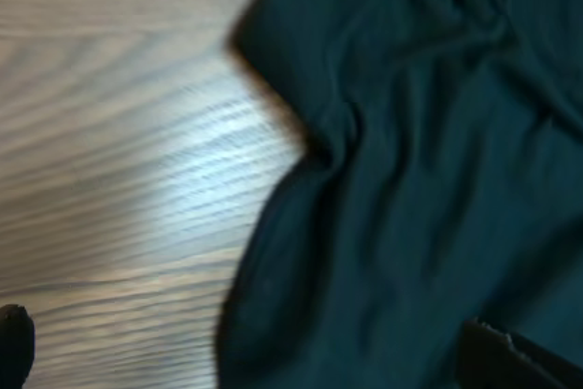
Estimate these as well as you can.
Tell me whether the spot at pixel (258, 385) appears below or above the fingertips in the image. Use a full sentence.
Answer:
The spot at pixel (258, 385) appears below the fingertips in the image.
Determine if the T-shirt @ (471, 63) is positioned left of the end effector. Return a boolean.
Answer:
False
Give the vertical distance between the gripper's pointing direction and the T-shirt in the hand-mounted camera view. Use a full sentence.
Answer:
The end-effector-frame vertical offset from the gripper line to the T-shirt comes out to 0.5 inches up.
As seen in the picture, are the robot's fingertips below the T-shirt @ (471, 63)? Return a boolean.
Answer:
True.
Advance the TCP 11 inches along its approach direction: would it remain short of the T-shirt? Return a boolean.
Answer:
False
